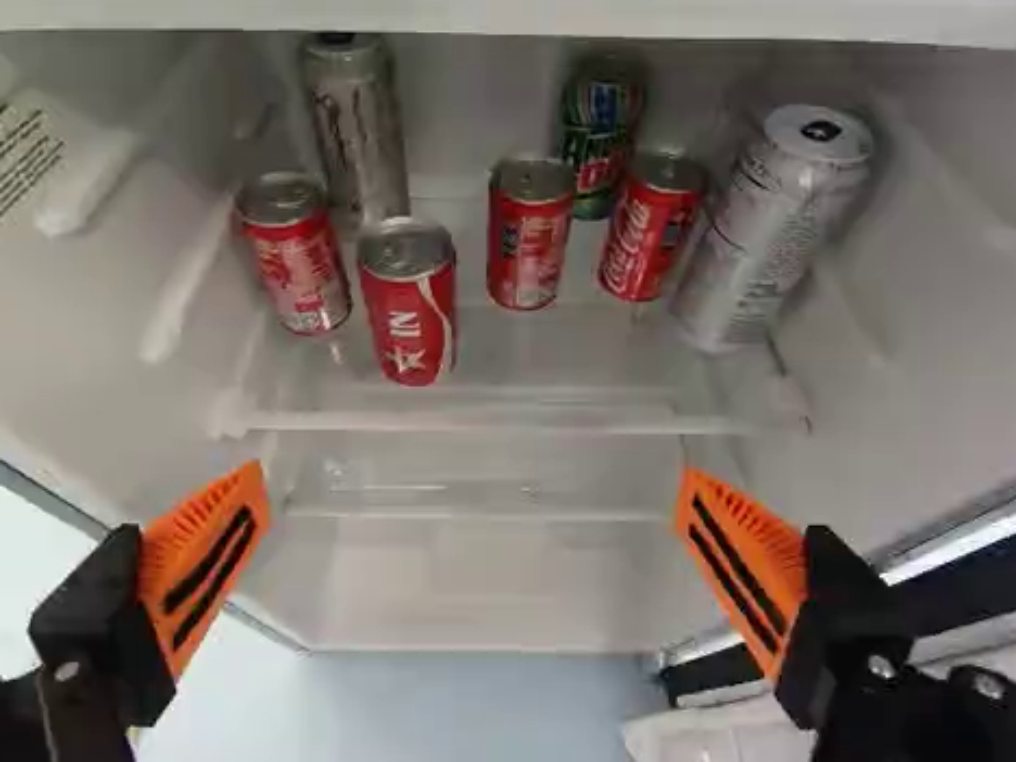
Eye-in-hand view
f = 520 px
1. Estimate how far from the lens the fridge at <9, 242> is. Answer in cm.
19.0 centimetres.
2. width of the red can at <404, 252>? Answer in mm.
52 millimetres.
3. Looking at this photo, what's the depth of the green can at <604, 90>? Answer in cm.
37.8 centimetres.
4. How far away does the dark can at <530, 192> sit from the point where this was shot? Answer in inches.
13.0 inches.
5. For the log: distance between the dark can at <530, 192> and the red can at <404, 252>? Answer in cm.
9.6 centimetres.
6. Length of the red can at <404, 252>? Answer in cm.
10.6 centimetres.
